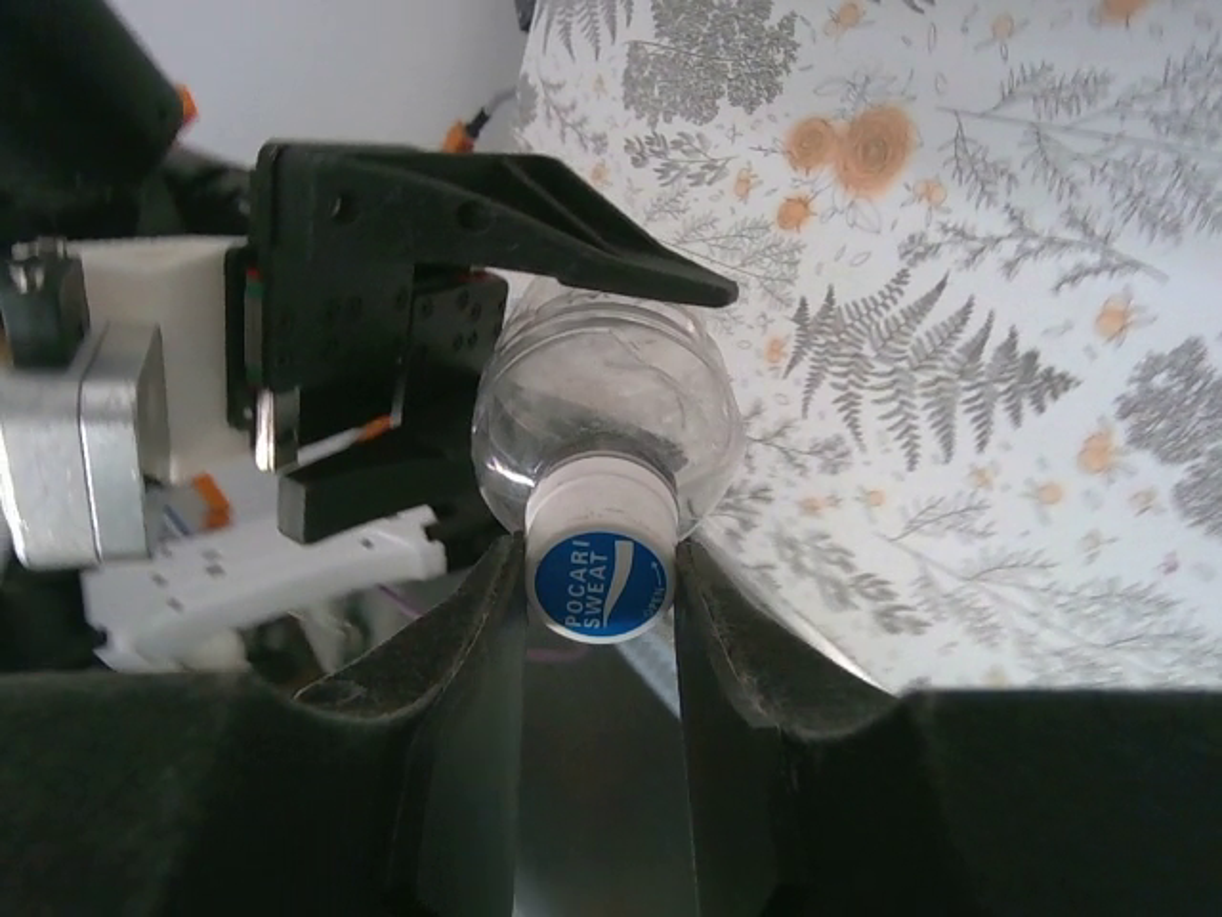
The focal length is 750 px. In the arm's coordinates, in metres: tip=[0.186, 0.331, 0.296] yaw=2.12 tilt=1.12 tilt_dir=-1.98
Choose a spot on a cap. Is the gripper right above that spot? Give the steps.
Cap: pixel (602, 570)
Where the gripper would land: (1097, 483)
Error right in the image ~ 0.021 m, after correcting for the viewing angle (in raw pixels, the point is left of the landing spot)
Error up in the image ~ 0.001 m
Image right, in the arm's axes = (cos(yaw), sin(yaw)) = (cos(2.12), sin(2.12)) = (-0.522, 0.853)
Image up, in the arm's axes = (-sin(yaw), cos(yaw)) = (-0.853, -0.522)
Move = error right * image right + error up * image up = 0.021 * (-0.522, 0.853) + 0.001 * (-0.853, -0.522) = (-0.012, 0.017) m
New position = tip + move = (0.186, 0.331) + (-0.012, 0.017) = (0.174, 0.348) m
Length of the move = sqrt((-0.012)**2 + 0.017**2) = 0.021 m
Lined up (within 0.02 m)? 0.021 >= 0.02, so no
